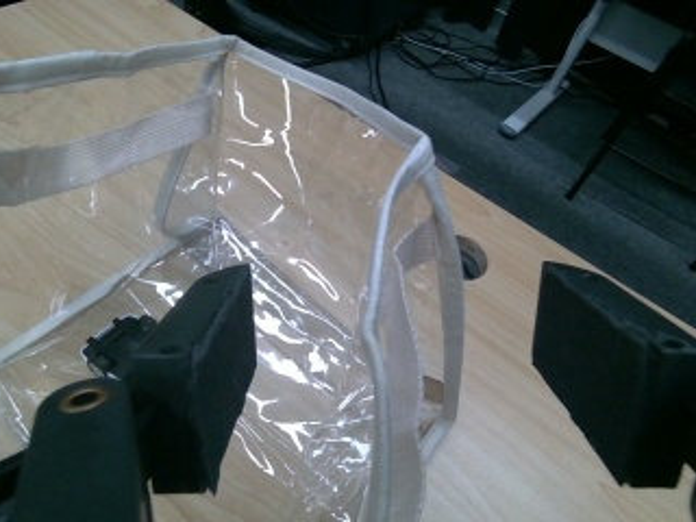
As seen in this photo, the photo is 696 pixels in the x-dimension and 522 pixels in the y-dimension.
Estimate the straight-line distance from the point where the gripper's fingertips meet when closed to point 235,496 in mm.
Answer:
226

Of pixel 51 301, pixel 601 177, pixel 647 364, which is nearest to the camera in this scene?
pixel 647 364

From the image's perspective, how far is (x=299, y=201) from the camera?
41.4 cm

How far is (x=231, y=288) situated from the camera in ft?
0.288

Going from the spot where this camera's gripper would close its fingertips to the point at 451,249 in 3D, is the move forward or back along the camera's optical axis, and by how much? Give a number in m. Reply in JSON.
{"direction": "forward", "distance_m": 0.097}

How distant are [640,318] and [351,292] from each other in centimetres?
30.4

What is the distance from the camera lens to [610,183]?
1558mm

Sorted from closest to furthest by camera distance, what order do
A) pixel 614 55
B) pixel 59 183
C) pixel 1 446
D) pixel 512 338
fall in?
pixel 59 183, pixel 1 446, pixel 512 338, pixel 614 55

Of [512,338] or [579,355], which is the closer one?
[579,355]

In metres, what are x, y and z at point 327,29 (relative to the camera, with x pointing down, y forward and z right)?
(-0.800, 1.627, -0.071)

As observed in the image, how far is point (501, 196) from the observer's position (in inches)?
56.17

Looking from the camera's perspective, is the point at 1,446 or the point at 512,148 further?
the point at 512,148

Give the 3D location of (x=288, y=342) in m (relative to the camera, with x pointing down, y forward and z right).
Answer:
(0.059, 0.341, -0.043)

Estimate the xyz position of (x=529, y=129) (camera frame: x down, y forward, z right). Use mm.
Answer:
(-465, 1654, 642)

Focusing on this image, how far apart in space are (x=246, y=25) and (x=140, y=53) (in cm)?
158.8

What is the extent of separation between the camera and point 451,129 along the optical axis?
157.8 cm

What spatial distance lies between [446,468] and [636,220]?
4.810ft

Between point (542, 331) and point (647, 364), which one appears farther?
point (542, 331)

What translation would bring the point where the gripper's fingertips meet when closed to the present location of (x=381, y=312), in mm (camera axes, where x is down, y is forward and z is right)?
(9, 29, -1)

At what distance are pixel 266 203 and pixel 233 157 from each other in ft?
0.162

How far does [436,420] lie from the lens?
32.2 centimetres

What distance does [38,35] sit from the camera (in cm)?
49.3

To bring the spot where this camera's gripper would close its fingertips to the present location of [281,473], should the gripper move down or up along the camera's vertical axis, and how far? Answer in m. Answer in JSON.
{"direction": "down", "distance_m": 0.124}

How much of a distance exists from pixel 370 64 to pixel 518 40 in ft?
2.082

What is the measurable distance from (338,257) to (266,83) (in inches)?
5.69

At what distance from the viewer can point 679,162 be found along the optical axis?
170.6cm

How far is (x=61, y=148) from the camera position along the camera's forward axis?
24.2cm
